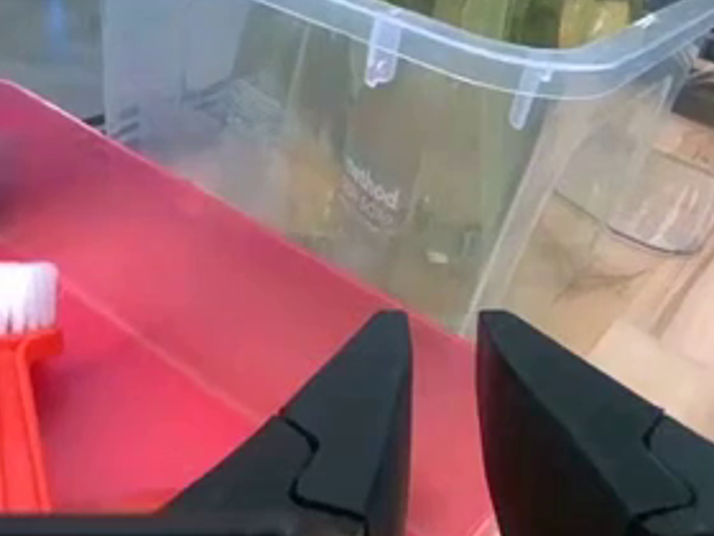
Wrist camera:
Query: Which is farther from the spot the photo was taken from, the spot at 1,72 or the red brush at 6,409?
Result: The spot at 1,72
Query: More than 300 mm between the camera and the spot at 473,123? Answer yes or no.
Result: No
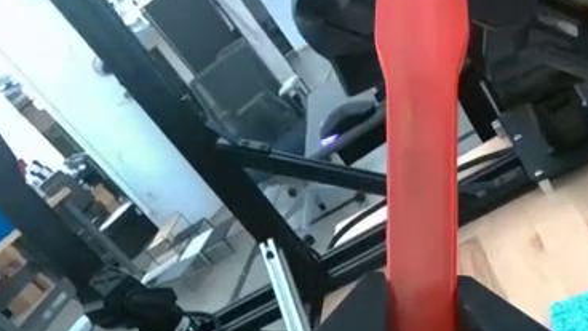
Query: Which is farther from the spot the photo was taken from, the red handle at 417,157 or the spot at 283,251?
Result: The spot at 283,251
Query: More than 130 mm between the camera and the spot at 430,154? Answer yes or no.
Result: No
